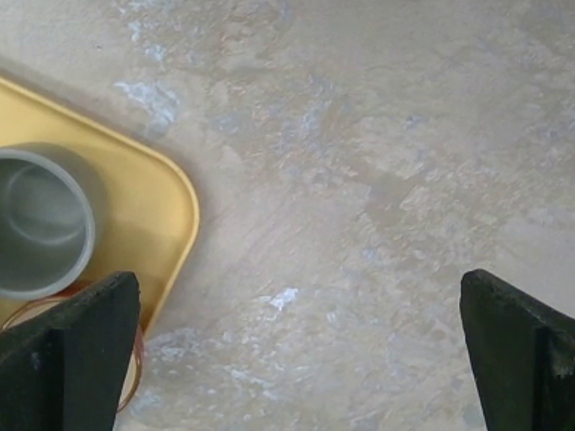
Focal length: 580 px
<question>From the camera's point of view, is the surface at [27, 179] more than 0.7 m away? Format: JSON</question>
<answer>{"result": false}</answer>
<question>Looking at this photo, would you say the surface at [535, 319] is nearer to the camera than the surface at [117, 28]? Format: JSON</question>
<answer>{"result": true}</answer>
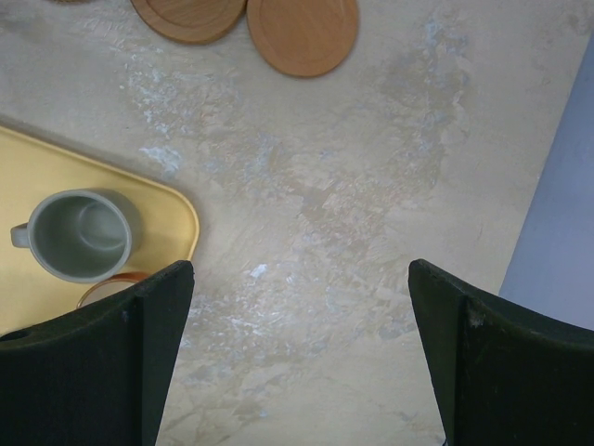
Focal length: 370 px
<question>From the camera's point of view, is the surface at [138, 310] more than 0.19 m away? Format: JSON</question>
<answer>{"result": false}</answer>
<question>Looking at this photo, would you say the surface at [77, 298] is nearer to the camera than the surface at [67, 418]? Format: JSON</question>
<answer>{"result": false}</answer>
